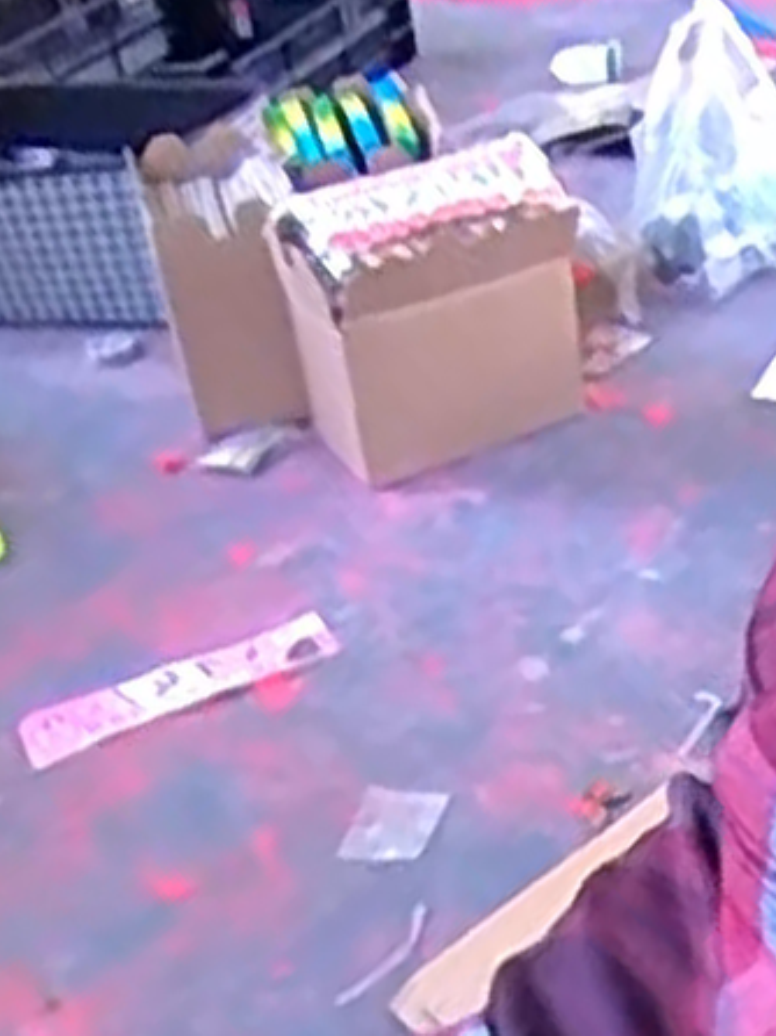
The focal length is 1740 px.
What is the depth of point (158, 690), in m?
1.32
